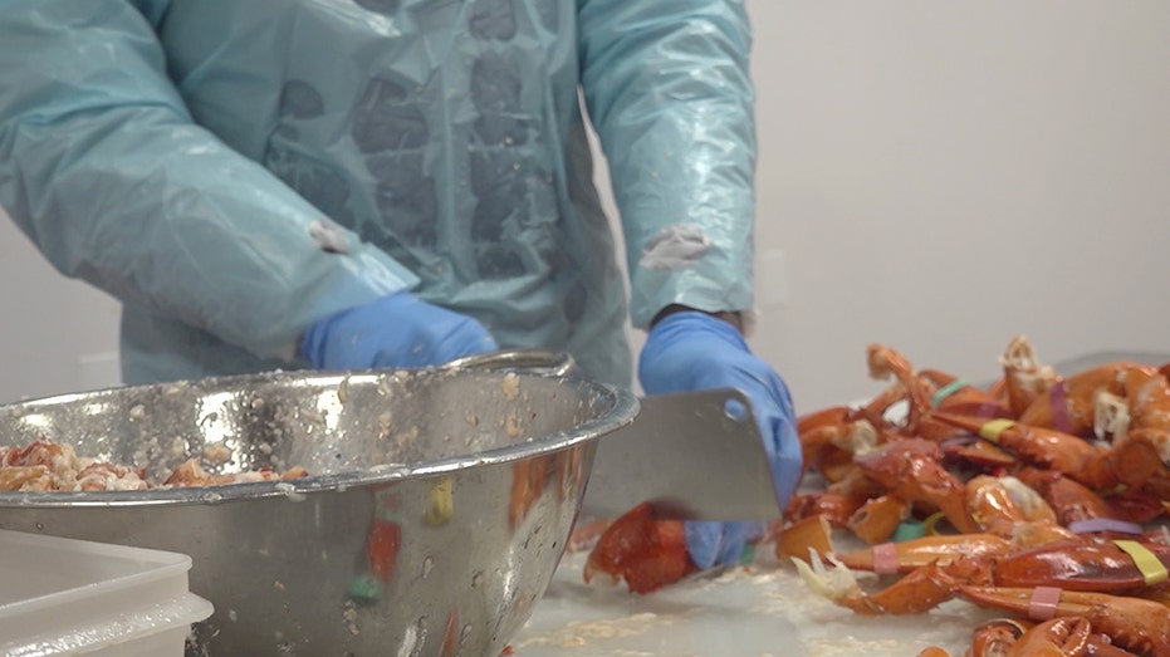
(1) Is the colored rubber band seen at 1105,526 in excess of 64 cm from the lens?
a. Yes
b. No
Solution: a
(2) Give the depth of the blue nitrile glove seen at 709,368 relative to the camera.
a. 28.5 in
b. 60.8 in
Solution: b
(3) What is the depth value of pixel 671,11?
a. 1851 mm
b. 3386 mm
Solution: a
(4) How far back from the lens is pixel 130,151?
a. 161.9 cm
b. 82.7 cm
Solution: a
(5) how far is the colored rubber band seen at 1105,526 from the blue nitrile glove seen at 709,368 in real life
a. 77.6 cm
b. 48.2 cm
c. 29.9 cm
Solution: c
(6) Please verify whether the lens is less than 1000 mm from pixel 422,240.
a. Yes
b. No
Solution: b
